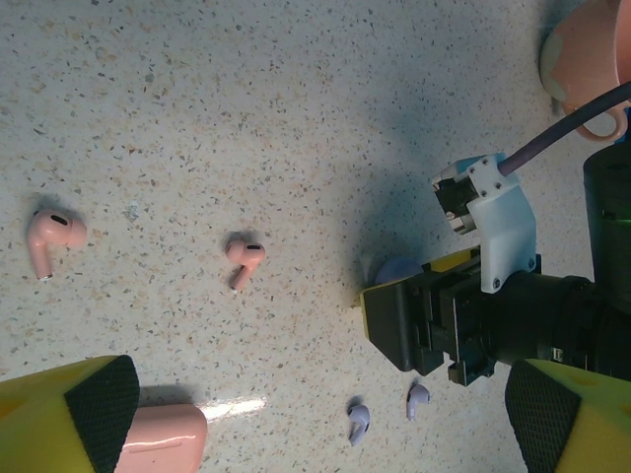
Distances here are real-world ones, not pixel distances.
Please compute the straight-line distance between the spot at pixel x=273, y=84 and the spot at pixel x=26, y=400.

21.5 cm

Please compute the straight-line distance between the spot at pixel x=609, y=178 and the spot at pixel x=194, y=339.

21.5 cm

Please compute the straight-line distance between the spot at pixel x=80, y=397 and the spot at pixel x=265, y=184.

18.0 cm

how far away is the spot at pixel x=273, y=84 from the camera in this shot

24.1 cm

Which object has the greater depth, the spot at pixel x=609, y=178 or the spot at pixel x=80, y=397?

the spot at pixel x=609, y=178

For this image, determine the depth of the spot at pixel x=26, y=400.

6.8 cm

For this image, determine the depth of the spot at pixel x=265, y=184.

24.4 cm

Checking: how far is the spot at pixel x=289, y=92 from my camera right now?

24.8 cm

